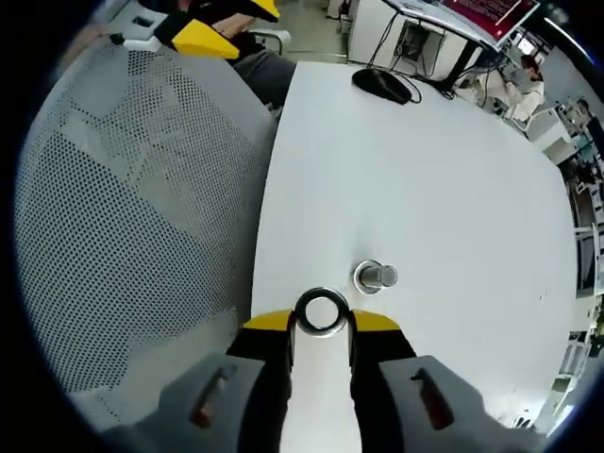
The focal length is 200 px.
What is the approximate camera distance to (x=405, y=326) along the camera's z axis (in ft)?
0.66

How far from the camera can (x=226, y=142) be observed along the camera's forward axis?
201 mm

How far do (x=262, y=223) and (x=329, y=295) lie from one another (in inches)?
5.18

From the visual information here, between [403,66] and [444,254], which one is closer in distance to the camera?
[444,254]

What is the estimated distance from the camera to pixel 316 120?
0.27m

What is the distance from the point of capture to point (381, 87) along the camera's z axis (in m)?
0.27

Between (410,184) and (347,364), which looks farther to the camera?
(410,184)

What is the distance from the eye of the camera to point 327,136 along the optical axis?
0.26 metres

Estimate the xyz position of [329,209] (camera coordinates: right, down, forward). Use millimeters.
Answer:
(15, -17, 233)

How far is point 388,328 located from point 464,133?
0.41 m

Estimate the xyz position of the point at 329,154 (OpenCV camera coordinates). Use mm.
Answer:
(17, -92, 253)

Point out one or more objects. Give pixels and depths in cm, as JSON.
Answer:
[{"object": "steel washer", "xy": [321, 313], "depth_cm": 20.2}, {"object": "short threaded metal stud", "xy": [375, 276], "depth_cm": 15.7}, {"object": "white table", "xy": [425, 170], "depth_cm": 25.5}, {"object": "black computer mouse", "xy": [382, 85], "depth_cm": 27.2}]

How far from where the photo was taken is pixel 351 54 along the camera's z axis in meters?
1.40

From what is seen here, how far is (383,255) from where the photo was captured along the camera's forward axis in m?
0.22

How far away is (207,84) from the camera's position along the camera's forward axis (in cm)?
15.0

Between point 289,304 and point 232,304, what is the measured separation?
0.254 feet

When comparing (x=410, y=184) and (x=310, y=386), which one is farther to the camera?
(x=410, y=184)

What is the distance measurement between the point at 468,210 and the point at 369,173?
17.2cm
